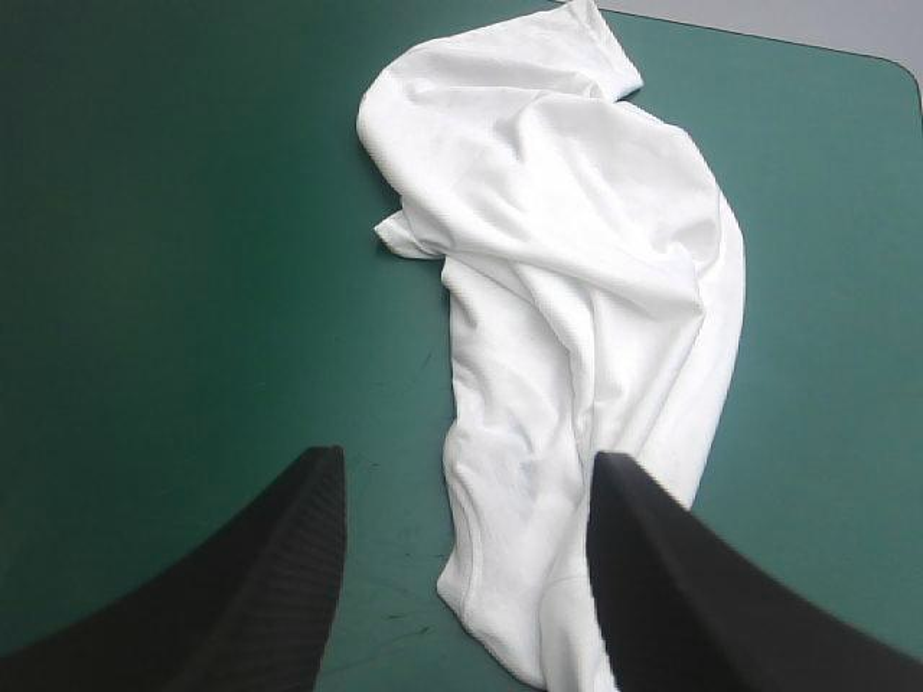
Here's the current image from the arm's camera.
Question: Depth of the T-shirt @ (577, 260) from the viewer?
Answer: Depth: 0.485 metres.

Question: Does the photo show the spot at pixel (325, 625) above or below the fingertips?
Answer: The spot at pixel (325, 625) appears below the fingertips in the photo.

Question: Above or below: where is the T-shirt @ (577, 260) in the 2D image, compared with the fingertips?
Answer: The T-shirt @ (577, 260) appears above the fingertips in the 2D image.

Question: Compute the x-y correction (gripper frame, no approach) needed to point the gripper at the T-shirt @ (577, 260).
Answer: Move 0.078 metres to the right and 0.065 metres down.

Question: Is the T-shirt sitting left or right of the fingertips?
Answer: Right, as far as I can tell.

